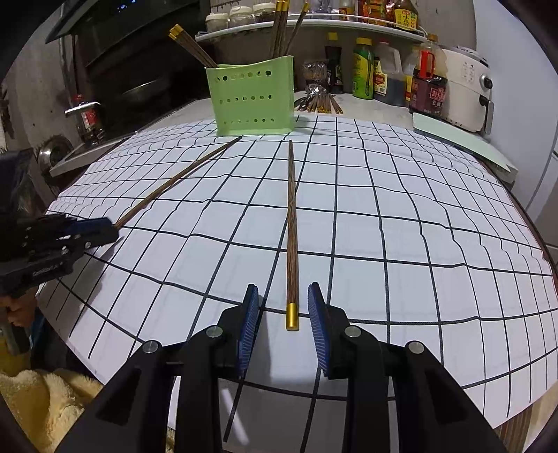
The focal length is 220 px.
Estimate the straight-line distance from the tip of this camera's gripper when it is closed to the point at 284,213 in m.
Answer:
0.079

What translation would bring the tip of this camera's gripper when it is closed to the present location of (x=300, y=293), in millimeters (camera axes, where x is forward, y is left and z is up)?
(3, -11, 1)

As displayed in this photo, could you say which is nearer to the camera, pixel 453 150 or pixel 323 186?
pixel 323 186

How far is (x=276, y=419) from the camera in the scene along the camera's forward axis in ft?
0.264

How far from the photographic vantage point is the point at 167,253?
0.525 feet

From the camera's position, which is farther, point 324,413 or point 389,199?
point 389,199

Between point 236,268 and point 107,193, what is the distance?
0.272 meters

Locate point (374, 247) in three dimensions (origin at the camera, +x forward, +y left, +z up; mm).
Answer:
(152, -70, -7)

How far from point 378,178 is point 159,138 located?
1.504 ft

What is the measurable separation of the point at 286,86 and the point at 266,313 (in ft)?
1.043

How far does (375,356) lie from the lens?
61 mm

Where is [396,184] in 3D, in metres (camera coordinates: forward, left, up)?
(0.210, -0.127, 0.060)

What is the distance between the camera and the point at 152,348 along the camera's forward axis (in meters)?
0.062

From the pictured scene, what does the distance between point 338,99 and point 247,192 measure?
0.558 m

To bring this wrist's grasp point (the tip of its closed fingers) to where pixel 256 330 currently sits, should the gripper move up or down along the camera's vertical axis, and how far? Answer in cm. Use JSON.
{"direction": "down", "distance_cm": 1.8}

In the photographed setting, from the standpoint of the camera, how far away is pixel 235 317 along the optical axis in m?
0.089

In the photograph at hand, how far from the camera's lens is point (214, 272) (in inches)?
5.75

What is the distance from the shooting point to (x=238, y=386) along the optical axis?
3.69 inches

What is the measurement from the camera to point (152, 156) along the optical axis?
316 millimetres

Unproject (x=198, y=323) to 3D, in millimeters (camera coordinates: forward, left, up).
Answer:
(120, 52, -54)

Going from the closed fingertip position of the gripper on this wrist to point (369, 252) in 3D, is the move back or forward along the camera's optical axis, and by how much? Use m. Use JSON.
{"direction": "forward", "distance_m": 0.020}

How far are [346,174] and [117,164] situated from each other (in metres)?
0.428

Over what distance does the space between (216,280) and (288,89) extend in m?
0.302

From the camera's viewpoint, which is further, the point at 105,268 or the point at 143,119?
the point at 143,119

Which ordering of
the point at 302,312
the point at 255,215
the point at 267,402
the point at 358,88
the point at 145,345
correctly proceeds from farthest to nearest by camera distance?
the point at 358,88 > the point at 255,215 > the point at 302,312 > the point at 267,402 > the point at 145,345

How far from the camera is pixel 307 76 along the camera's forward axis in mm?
597

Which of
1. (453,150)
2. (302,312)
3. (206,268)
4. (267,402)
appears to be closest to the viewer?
(267,402)
